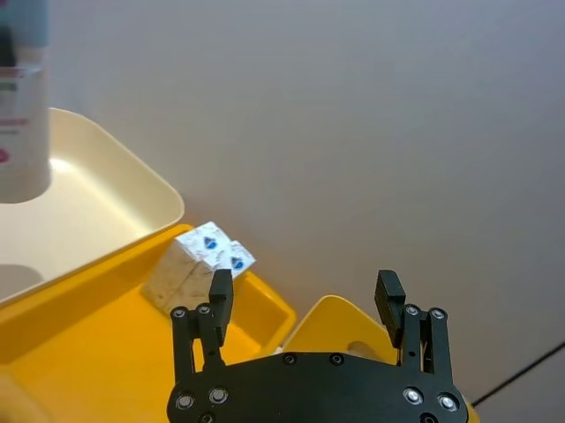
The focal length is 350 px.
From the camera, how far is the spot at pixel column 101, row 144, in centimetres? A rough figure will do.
The distance from the camera to the spot at pixel column 101, row 144 is 48 cm.

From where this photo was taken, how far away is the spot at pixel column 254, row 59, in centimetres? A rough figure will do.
The spot at pixel column 254, row 59 sits 36 cm from the camera.

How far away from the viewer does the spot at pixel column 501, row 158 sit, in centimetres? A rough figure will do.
The range from the camera to the spot at pixel column 501, row 158 is 29 cm.

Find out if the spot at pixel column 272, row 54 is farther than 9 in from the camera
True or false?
true

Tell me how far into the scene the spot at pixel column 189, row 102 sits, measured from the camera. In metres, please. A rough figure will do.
The distance from the camera to the spot at pixel column 189, row 102 is 0.41 m.

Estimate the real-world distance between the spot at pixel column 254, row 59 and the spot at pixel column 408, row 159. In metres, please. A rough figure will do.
The distance of the spot at pixel column 254, row 59 from the spot at pixel column 408, row 159 is about 0.19 m.

